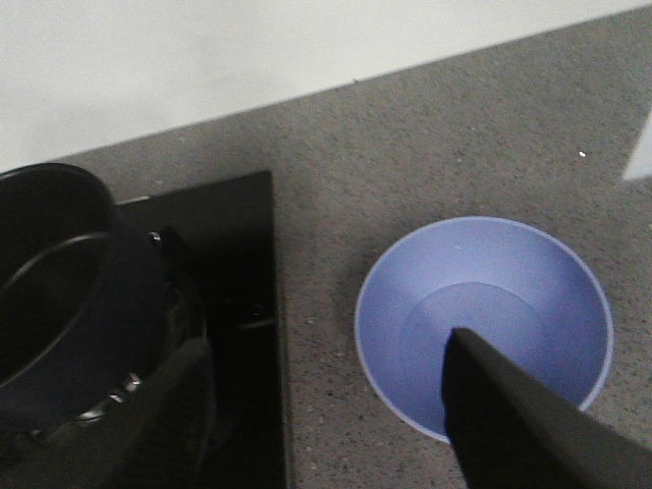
Is the blue bowl @ 492,275 rightward of where the gripper currently is? Write 1 for yes and 0 for no.

1

How far ahead of the fingertips, along the gripper's axis, is the blue bowl @ 492,275? In centimetres, please.

About 23.3 cm, forward only.

